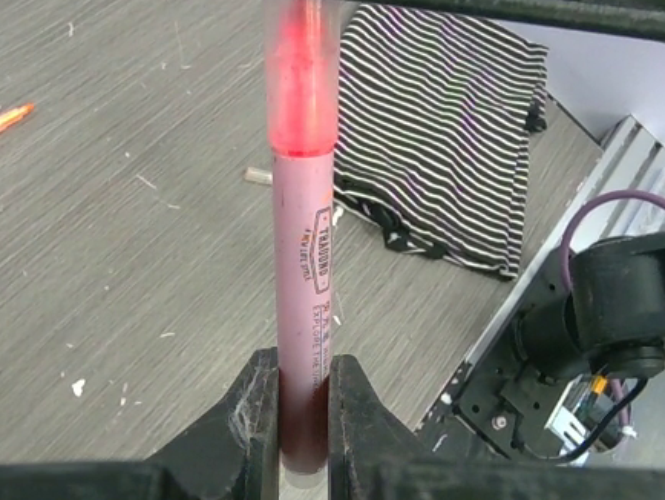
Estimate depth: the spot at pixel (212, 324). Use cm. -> 40.8 centimetres.
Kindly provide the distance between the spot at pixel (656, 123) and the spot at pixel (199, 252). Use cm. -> 52.1 centimetres.
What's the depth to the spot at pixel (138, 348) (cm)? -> 38.3 centimetres.
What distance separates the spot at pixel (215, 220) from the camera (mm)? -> 439 millimetres.
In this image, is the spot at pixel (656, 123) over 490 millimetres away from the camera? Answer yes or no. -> Yes.
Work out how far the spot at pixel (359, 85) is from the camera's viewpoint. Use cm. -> 53.0 centimetres.
